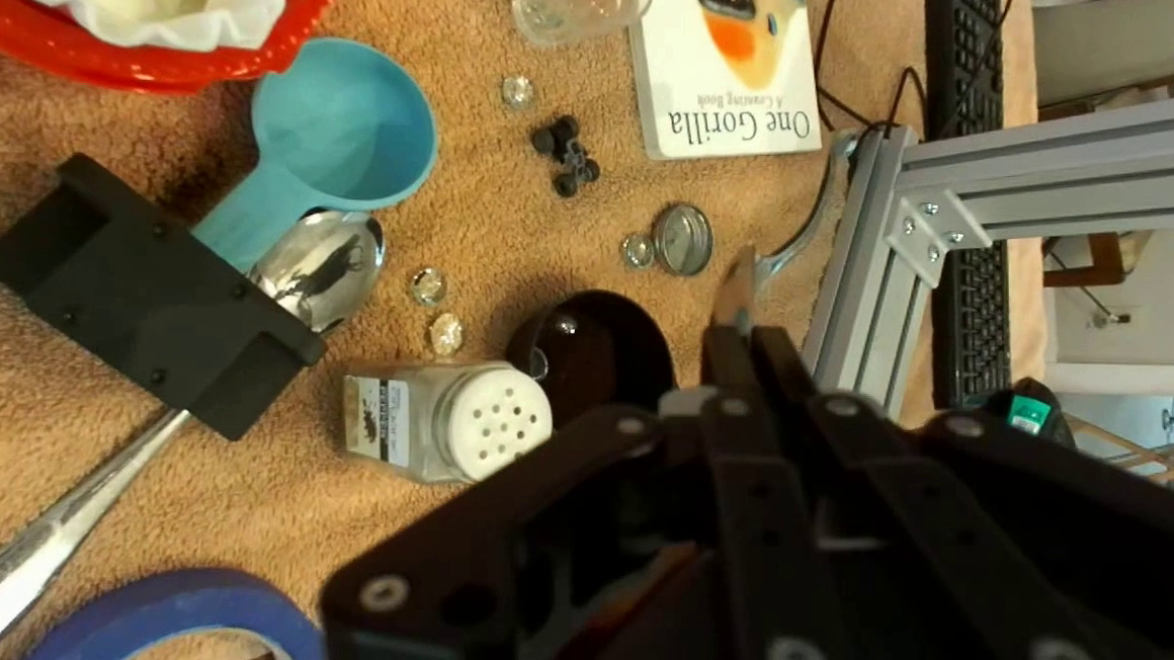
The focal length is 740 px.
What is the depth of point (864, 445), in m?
0.12
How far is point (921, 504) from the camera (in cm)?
9.5
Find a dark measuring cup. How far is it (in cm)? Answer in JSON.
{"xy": [611, 347], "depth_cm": 41.0}
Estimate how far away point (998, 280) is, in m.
0.70
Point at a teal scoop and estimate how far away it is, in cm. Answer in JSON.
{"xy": [347, 122], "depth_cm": 32.1}
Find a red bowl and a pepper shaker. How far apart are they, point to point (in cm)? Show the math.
Red bowl: at (306, 13), depth ≈ 26.8 cm
Pepper shaker: at (499, 422), depth ≈ 25.2 cm
Difference across the image ≈ 16.2 cm
Depth difference = 26.8 - 25.2 = 1.6 cm
Distance = sqrt(difference across the image^2 + depth difference^2) = sqrt(16.2^2 + 1.6^2) = 16.3 cm
